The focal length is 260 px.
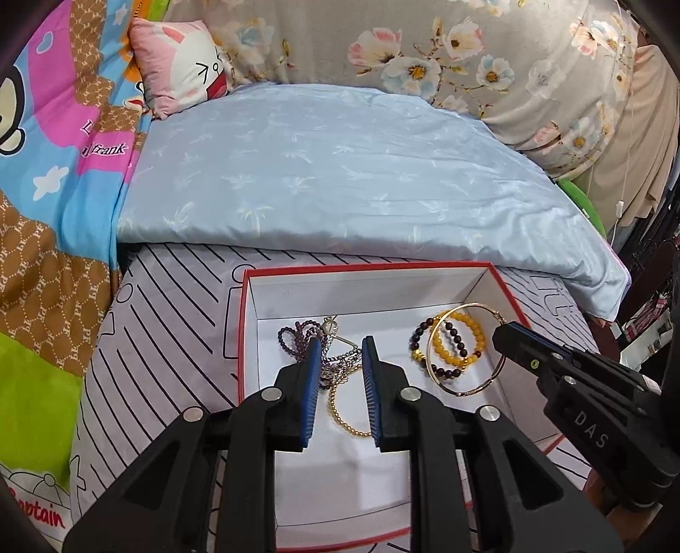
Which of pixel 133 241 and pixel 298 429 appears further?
pixel 133 241

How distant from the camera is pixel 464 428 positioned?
0.213 feet

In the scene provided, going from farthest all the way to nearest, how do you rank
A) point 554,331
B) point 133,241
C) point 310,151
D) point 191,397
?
point 310,151 > point 554,331 > point 133,241 > point 191,397

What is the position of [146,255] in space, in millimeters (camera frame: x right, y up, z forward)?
(-229, 25, 247)

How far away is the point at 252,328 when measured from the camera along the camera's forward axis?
0.189 m

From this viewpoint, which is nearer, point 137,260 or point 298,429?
point 298,429

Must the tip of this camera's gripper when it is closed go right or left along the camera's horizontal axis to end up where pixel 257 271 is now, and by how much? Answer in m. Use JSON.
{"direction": "left", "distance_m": 0.060}

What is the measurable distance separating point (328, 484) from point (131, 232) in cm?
32.0

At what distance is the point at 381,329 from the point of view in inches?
9.38

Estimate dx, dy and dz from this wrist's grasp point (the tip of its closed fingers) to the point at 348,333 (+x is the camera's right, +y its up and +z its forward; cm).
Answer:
(0.8, -1.6, 10.0)

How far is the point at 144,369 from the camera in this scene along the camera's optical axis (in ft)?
0.553

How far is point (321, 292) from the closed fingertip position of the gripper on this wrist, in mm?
86

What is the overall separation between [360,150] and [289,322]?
1.125ft

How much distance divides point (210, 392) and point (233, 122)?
1.710 feet

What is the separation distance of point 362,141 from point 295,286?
39.1 cm

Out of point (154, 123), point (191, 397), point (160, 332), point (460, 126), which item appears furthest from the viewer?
point (460, 126)

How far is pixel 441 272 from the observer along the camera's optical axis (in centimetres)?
22.6

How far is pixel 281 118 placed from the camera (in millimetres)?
497

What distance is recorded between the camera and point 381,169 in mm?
387

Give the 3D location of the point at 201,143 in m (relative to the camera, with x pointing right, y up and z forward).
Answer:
(-0.244, 0.233, 0.371)

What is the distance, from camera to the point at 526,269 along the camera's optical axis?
13.34 inches

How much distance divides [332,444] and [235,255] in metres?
0.212

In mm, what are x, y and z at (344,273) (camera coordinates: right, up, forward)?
(3, 2, 202)

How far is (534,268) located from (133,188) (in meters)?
0.613

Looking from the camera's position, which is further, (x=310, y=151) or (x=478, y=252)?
(x=310, y=151)

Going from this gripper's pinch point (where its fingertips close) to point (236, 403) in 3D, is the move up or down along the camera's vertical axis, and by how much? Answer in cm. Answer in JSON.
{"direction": "down", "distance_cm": 6.3}

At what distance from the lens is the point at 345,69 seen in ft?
2.378
